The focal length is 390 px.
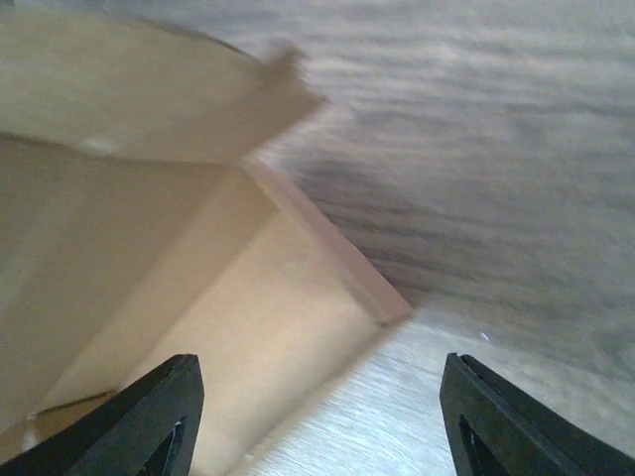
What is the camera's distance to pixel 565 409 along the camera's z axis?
5.95 inches

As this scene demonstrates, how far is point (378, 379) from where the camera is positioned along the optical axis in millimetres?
182

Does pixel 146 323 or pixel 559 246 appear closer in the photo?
pixel 559 246

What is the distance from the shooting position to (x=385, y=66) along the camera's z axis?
7.80 inches

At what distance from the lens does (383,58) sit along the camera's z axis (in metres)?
0.20

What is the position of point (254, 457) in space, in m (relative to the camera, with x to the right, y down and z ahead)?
(-0.032, 0.116, 0.203)

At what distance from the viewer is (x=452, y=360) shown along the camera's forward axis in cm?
8.9

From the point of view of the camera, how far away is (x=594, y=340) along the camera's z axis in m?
0.15

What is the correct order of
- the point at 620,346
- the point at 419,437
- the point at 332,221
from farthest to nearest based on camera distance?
the point at 332,221 → the point at 419,437 → the point at 620,346

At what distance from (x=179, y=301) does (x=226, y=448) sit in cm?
8.5

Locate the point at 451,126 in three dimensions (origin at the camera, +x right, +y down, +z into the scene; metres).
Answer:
(0.064, -0.052, 0.181)

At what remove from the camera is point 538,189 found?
0.537 feet

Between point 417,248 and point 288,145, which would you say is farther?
point 288,145

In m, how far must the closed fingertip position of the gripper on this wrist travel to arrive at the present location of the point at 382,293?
0.08

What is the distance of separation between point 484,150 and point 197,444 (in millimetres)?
218

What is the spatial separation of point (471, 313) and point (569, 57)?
11.8cm

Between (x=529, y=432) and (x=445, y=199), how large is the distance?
0.13m

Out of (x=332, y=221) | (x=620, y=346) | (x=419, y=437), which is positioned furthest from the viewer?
(x=332, y=221)

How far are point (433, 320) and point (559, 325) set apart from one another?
0.162 feet

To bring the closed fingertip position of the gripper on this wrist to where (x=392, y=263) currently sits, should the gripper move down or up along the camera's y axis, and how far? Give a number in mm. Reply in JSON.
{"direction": "up", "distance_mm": 22}

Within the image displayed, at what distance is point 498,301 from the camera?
165 millimetres

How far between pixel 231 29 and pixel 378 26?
0.10 metres

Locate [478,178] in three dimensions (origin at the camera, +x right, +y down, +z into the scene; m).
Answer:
(0.074, -0.027, 0.174)

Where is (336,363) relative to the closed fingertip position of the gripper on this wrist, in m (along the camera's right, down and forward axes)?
(0.009, 0.028, 0.096)

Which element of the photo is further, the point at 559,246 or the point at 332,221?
the point at 332,221

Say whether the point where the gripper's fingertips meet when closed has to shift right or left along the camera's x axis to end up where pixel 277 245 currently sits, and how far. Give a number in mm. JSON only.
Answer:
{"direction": "left", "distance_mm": 22}

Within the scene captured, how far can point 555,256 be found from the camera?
158 millimetres
